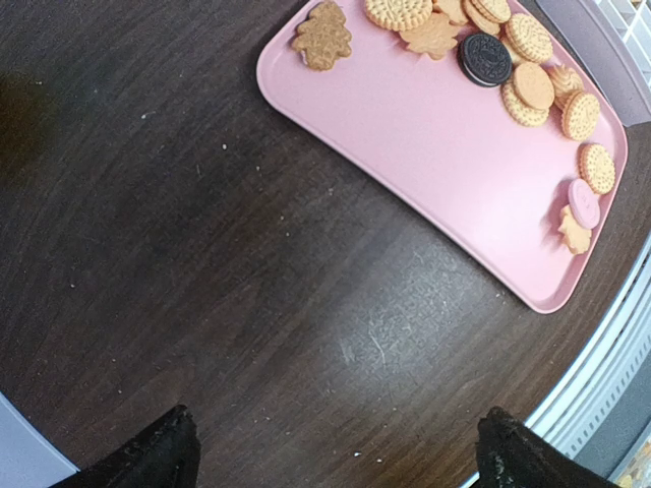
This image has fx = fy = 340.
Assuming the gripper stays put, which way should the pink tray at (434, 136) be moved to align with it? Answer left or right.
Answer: Left.
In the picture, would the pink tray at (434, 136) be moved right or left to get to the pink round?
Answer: Right.
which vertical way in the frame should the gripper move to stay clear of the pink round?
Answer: Down.
